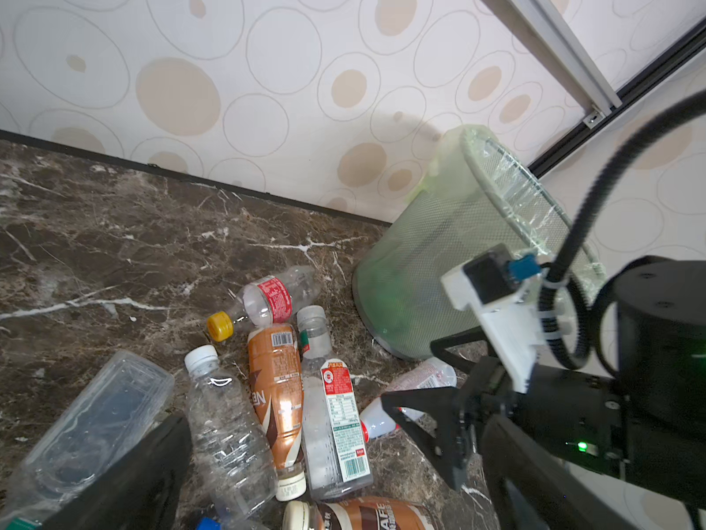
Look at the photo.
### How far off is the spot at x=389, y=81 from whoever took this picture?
48.4 cm

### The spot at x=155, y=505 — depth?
7.6 cm

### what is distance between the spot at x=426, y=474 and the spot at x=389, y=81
56.2 cm

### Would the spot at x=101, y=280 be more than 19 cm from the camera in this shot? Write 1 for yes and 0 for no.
1

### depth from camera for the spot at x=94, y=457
21.1 cm

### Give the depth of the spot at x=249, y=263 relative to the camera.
44.1 cm

